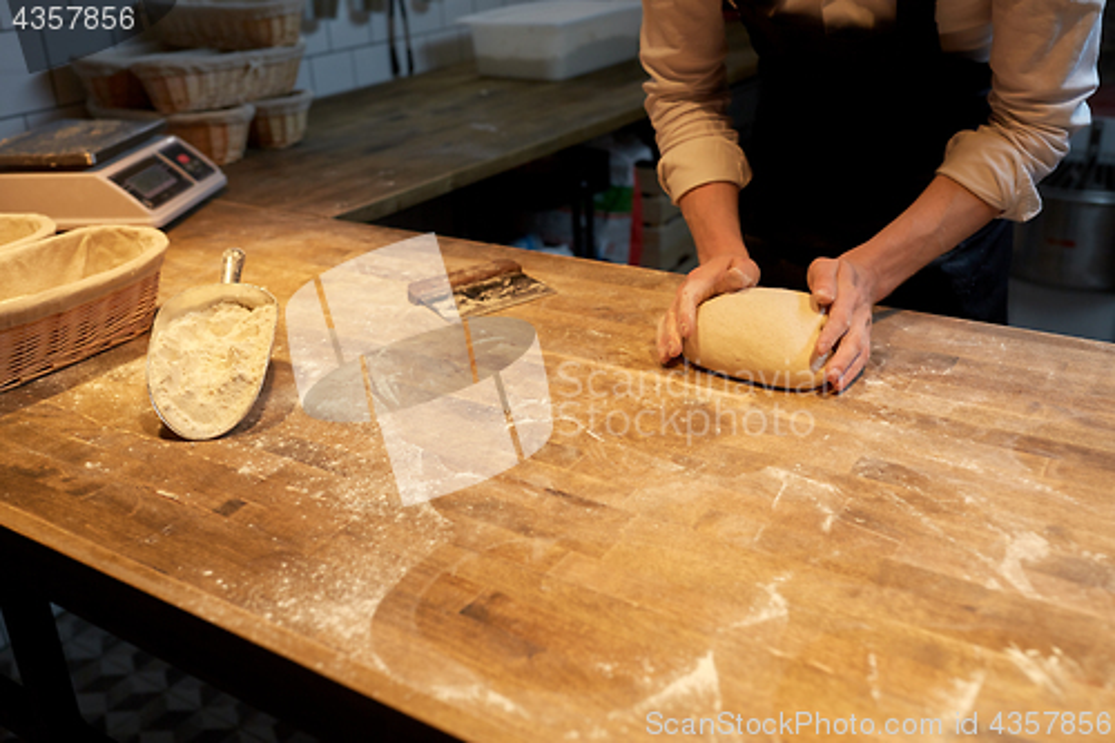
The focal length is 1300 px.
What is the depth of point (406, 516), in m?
1.298
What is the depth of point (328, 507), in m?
1.316
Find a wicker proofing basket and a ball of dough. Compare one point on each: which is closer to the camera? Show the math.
Wicker proofing basket: pixel (217, 76), depth ≈ 247.8 cm
Ball of dough: pixel (761, 338), depth ≈ 149.5 cm
Depths: 149.5 < 247.8
Closer to the camera: ball of dough
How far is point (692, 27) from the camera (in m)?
1.791
